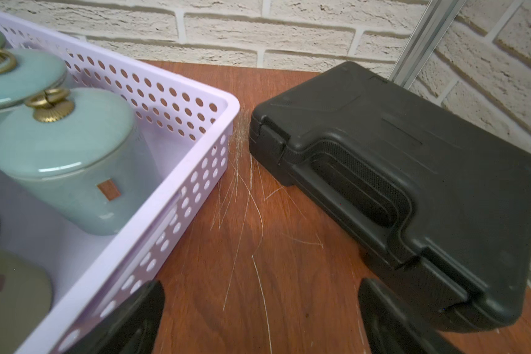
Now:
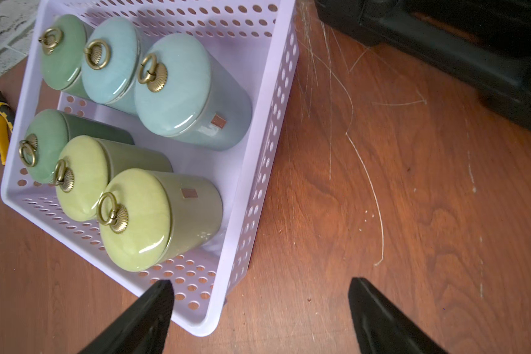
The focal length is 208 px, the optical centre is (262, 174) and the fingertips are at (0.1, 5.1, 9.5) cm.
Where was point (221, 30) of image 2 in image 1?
[161, 120]
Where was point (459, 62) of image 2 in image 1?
[346, 216]
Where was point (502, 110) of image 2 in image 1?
[376, 268]
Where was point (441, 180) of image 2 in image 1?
[336, 336]
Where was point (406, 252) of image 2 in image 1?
out of view
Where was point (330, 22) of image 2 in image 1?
[257, 156]
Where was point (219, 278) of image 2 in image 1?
out of view
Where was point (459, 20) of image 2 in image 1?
[343, 190]
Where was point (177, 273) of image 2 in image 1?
out of view
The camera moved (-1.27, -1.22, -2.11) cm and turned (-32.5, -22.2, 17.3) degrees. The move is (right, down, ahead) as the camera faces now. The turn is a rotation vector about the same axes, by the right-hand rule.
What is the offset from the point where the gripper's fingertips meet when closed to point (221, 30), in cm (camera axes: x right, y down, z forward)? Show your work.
In image 1: (161, 120)
Lens distortion: small, but non-square pixels can throw off triangulation
Estimated depth ~ 22.4 cm
Right of the camera ~ -4.4 cm
Down from the camera ~ -14.5 cm
From the fingertips = (right, down, depth) - fingertips = (-4.4, -14.5, 22.4) - (0.1, 5.1, 9.5) = (-4.5, -19.6, 12.9) cm
Between the fingers? no
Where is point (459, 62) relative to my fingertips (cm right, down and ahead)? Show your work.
In image 1: (346, 216)
Lens distortion: small, but non-square pixels can throw off triangulation
Estimated depth ~ 13.5 cm
Right of the camera ~ 12.9 cm
Down from the camera ~ -6.8 cm
From the fingertips = (right, down, depth) - fingertips = (12.9, -6.8, 13.5) - (0.1, 5.1, 9.5) = (12.8, -11.9, 4.0) cm
Between the fingers? no
